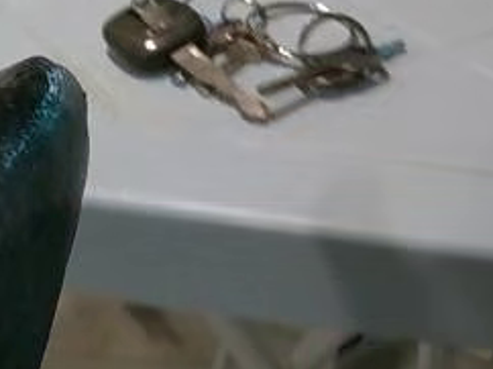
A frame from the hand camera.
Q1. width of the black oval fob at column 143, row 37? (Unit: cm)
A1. I'd estimate 3.2 centimeters.

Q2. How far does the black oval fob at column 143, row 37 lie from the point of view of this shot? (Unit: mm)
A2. Roughly 288 millimeters.

